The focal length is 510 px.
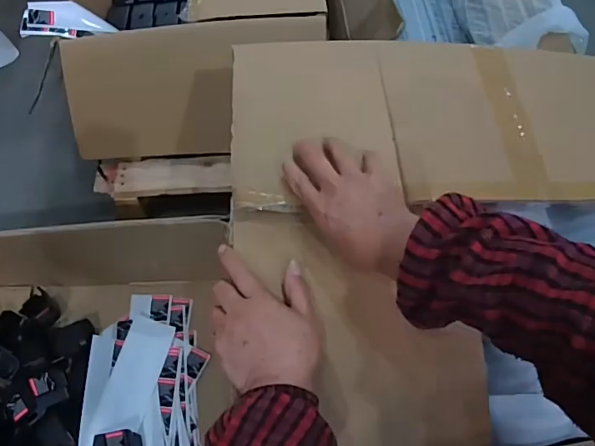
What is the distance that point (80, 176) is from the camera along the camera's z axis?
3.502ft

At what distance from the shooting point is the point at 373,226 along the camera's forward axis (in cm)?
42.6

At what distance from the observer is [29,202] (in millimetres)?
1015

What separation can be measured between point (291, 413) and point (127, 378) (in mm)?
562

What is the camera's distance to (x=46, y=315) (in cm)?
85.2

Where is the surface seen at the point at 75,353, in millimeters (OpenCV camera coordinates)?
(-400, 239, 849)

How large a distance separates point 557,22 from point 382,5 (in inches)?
12.04

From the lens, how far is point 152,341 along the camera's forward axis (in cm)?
86.7

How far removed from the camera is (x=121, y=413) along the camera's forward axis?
0.782 meters

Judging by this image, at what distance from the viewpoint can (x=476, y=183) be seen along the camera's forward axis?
0.502 metres

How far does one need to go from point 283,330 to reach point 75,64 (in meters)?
0.648

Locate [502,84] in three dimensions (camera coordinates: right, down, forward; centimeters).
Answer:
(25.0, -16.7, 56.9)

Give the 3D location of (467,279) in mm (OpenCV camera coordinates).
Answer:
(117, 38, 337)

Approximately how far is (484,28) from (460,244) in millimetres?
678

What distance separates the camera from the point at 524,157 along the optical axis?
518mm

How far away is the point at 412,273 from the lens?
374 millimetres

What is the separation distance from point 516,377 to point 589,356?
0.223 m
